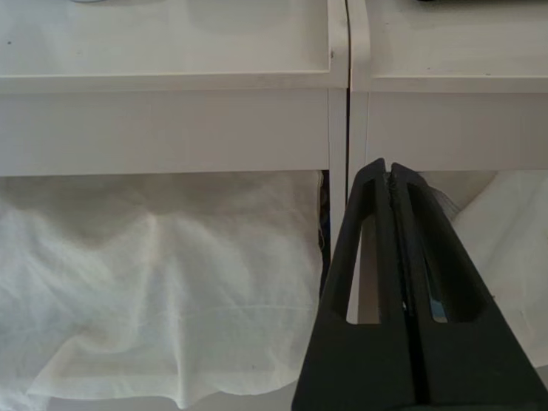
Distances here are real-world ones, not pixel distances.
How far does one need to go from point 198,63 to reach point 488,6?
282 mm

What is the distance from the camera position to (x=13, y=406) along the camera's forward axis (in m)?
0.79

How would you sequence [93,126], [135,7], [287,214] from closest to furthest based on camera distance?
1. [93,126]
2. [135,7]
3. [287,214]

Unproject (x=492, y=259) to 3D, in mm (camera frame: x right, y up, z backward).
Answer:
(305, -76, -637)

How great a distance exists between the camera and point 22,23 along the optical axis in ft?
1.54

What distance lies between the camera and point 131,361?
0.74m

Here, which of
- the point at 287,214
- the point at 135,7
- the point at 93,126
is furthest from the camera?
the point at 287,214

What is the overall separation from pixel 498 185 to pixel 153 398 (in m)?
0.59

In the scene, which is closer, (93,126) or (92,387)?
(93,126)

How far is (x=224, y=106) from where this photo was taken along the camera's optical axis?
0.40m

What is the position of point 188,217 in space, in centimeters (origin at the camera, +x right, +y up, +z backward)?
(-11.2, -1.6, -67.2)

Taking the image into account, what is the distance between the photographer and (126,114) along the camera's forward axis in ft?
1.35

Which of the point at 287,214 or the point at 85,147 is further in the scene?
the point at 287,214

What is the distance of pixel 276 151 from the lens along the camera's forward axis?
1.422 ft

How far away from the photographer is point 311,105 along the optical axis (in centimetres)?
39.3

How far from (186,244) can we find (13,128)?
0.29 metres

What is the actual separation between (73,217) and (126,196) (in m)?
0.07

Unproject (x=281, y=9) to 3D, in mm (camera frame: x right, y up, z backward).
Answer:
(8, 185, -456)

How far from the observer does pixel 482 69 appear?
14.12 inches

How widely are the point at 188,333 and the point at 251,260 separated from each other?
0.14 m

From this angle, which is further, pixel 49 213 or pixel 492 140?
pixel 49 213

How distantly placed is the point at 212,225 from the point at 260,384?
251 mm

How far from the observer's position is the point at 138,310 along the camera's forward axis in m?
0.72
